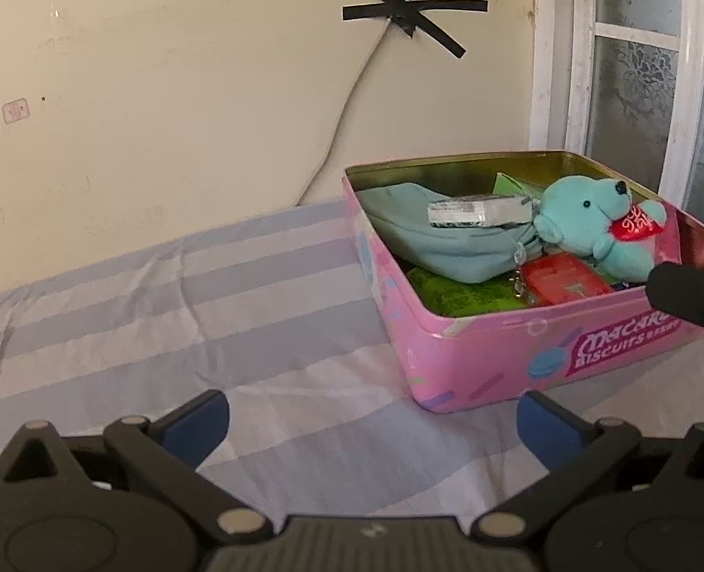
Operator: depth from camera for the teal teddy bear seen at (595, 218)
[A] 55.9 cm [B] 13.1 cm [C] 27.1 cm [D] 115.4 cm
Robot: [C]
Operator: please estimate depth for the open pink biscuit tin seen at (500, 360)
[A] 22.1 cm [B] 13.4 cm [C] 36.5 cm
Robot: [A]
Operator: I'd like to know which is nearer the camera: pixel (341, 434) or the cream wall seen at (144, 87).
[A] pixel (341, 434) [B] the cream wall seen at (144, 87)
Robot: [A]
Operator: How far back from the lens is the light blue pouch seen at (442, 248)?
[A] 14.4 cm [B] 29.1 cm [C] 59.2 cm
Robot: [B]
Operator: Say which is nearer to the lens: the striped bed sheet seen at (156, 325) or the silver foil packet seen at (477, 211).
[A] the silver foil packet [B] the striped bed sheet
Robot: [A]
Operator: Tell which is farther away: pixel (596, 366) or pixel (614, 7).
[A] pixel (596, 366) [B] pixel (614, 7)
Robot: [B]
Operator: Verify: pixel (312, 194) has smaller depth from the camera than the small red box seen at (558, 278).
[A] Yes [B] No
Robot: [B]
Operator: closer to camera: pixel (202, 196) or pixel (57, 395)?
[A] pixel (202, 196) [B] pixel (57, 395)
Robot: [B]
